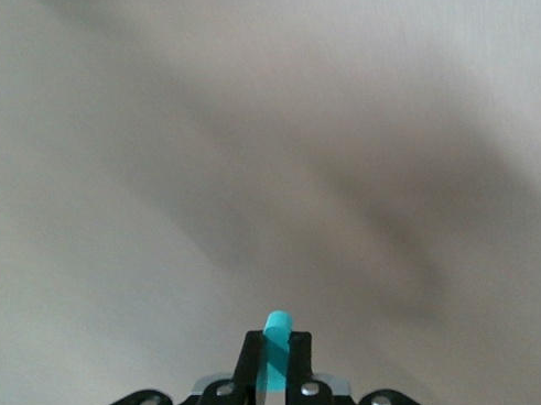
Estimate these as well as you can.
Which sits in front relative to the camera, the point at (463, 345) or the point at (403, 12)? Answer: point at (403, 12)
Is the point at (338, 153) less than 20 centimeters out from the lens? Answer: Yep
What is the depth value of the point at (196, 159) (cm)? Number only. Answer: 19.4
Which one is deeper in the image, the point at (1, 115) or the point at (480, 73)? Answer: point at (1, 115)
